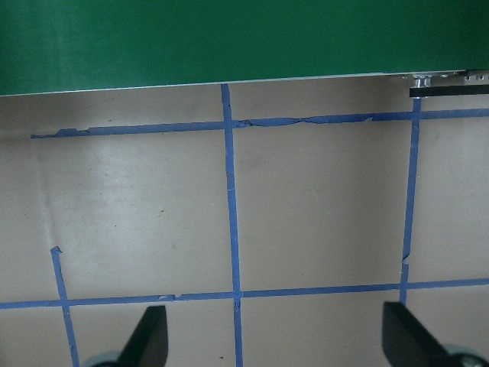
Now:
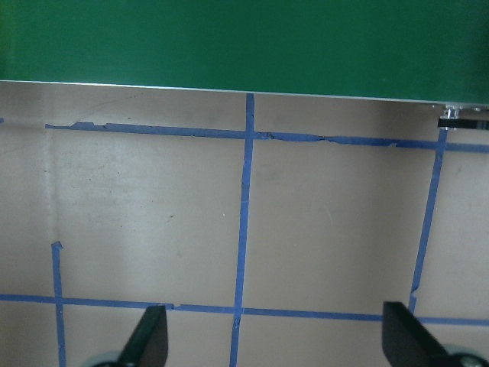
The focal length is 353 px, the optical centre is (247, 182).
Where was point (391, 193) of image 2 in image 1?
[373, 167]
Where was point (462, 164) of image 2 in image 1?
[439, 130]
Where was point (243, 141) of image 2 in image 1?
[223, 131]
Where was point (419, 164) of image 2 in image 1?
[397, 135]
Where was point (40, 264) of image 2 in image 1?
[42, 270]
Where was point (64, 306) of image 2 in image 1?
[70, 307]
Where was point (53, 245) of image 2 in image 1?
[52, 250]
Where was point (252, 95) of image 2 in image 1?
[227, 86]
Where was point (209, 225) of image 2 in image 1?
[200, 215]
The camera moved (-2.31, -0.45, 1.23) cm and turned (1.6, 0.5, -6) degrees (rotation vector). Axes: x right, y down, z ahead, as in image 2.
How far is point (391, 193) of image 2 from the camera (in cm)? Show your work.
Same point in image 1: (373, 167)
Lens distortion: small
With the camera's turn undone = (373, 167) rotated by (-1.6, -0.5, 6) degrees = (370, 190)
Disparity in x = 370 - 391 = -21 px
Pixels from centre = 370 - 247 = 123 px
Depth = (focal length * move right - pixels from centre * move ahead) / disparity = (353 * (-2.31) - 123 * 1.23) / (-21) = (-815.43 - 151.29) / (-21) = -966.72 / (-21) = 46.0 cm
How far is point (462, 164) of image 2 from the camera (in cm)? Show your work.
Same point in image 1: (439, 130)
Lens distortion: small
With the camera's turn undone = (439, 130) rotated by (-1.6, -0.5, 6) degrees = (438, 160)
Disparity in x = 438 - 462 = -24 px
Pixels from centre = 438 - 247 = 191 px
Depth = (focal length * move right - pixels from centre * move ahead) / disparity = (353 * (-2.31) - 191 * 1.23) / (-24) = (-815.43 - 234.93) / (-24) = -1050.36 / (-24) = 43.8 cm
